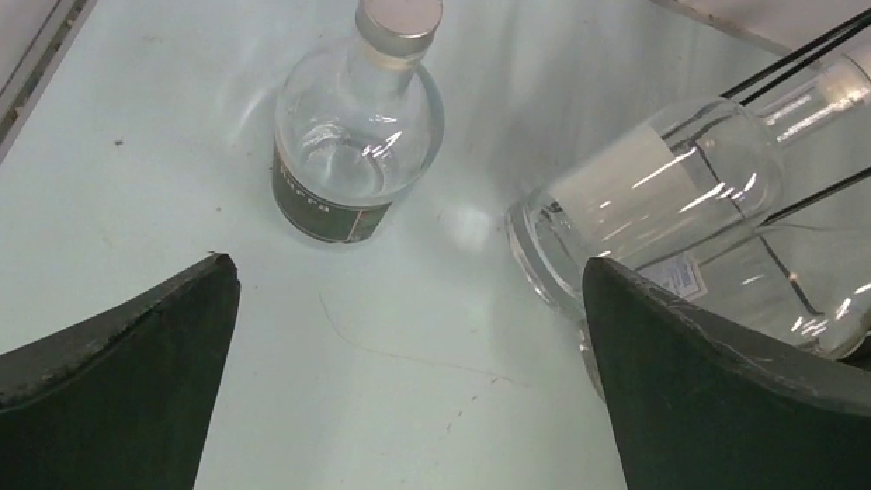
Input: Pick the item nearer the photo's left edge: the silver-capped bottle @ (358, 132) or the wine bottle @ (684, 177)?
(A) the wine bottle
(B) the silver-capped bottle
Output: B
Input: Numbering the items starting from the image's right edge, which gets number 1, the wine bottle @ (684, 177) or the silver-capped bottle @ (358, 132)?
(A) the silver-capped bottle
(B) the wine bottle
Output: B
